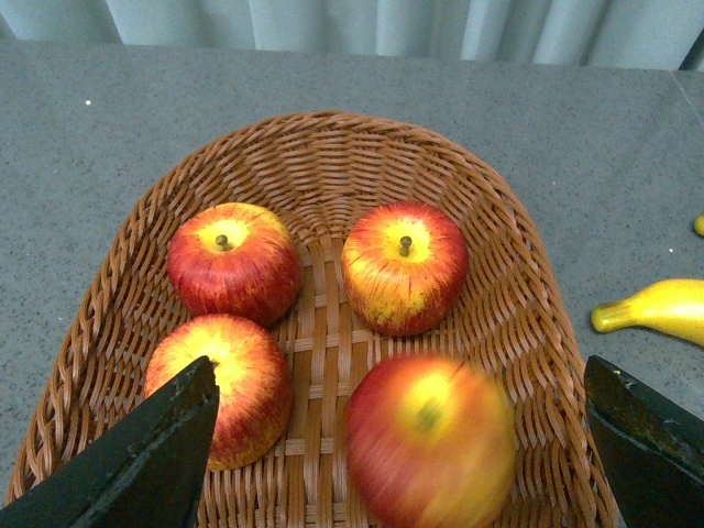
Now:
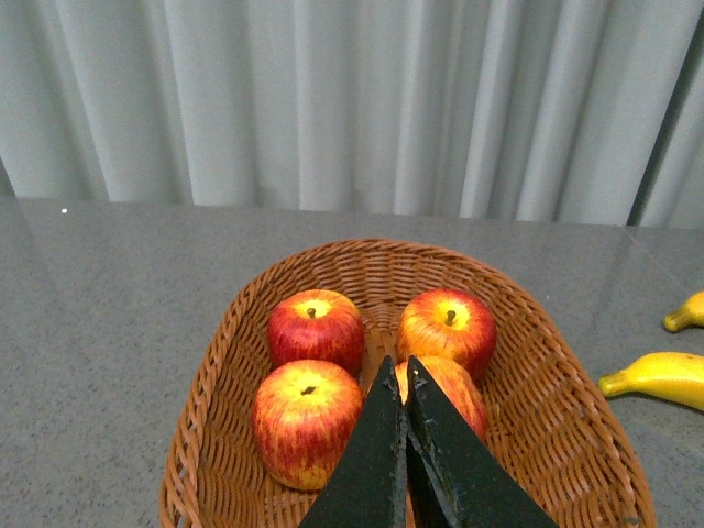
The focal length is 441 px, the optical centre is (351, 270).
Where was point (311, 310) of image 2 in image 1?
[222, 238]
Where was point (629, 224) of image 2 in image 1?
[683, 69]
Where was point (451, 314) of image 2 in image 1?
[406, 241]
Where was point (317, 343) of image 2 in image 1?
[225, 291]
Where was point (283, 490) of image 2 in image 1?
hidden
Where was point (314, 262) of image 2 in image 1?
[246, 148]
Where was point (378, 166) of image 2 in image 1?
out of view
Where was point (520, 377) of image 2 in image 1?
[493, 320]
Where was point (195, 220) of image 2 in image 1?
[122, 68]
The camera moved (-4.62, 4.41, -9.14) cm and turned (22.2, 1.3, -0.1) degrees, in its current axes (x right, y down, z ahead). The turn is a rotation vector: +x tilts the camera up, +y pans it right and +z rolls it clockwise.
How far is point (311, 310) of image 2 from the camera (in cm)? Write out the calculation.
Same point in image 1: (222, 238)
Lens distortion: small
Corrected for the turn = (222, 238) rotated by (-22.2, -1.3, 0.1) degrees = (204, 414)
Disparity in x = 204 - 311 = -107 px
Pixels from centre = 204 - 351 = -147 px
Depth = (focal length * move right - pixels from centre * move ahead) / disparity = (441 * (-4.62) - (-147) * (-9.14)) / (-107) = (-2037.42 - 1343.58) / (-107) = -3381 / (-107) = 31.6 cm
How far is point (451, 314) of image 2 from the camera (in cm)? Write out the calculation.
Same point in image 1: (406, 241)
Lens distortion: small
Corrected for the turn = (406, 241) rotated by (-22.2, -1.3, 0.1) degrees = (398, 417)
Disparity in y = 417 - 314 = 103 px
Pixels from centre = 417 - 270 = 147 px
Depth = (focal length * move down - pixels from centre * move ahead) / disparity = (441 * 4.41 - 147 * (-9.14)) / 103 = (1944.81 - (-1343.58)) / 103 = 3288.39 / 103 = 31.9 cm
